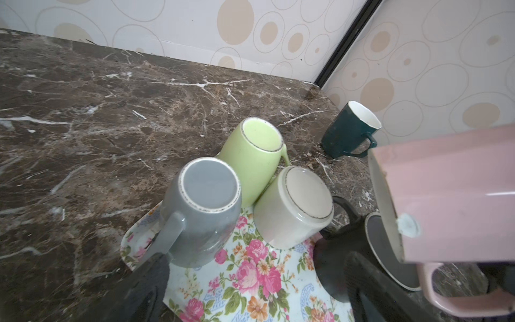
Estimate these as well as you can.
When laying out callouts, which side of the cream mug at (295, 206), left or right, is nearer the gripper?
Answer:
left
If the next step is grabbing the black mug at (334, 250), which way, left or right in the camera image, should the gripper head?
Answer:
right
